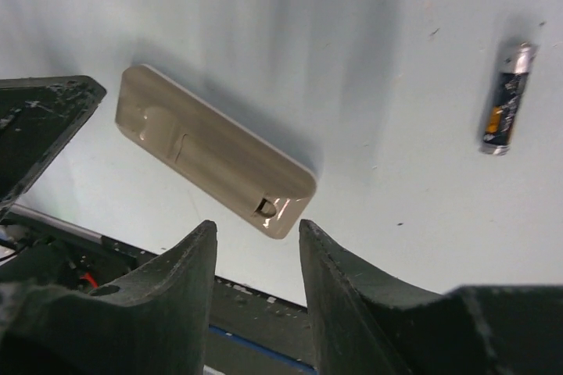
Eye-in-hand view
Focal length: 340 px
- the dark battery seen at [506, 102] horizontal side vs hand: right
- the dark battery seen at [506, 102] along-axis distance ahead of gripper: 0.03 metres
